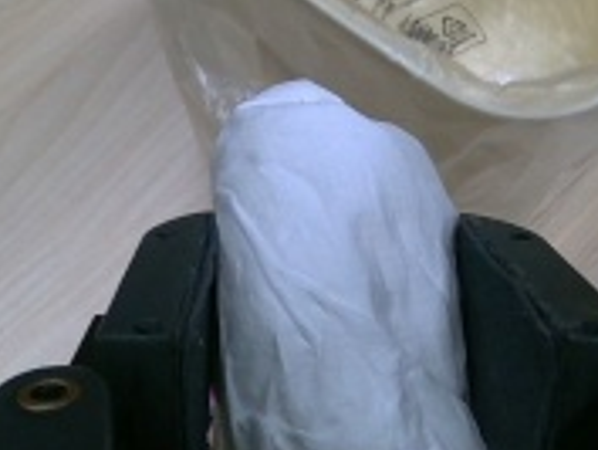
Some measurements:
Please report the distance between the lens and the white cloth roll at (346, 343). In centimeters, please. 9.0
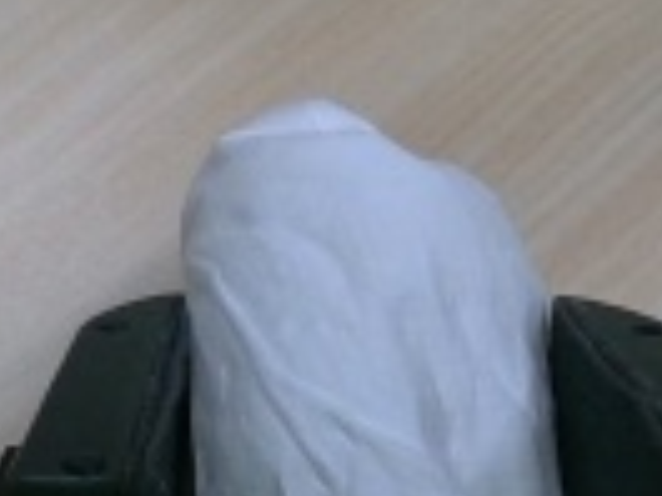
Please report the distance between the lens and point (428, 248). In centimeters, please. 10.4
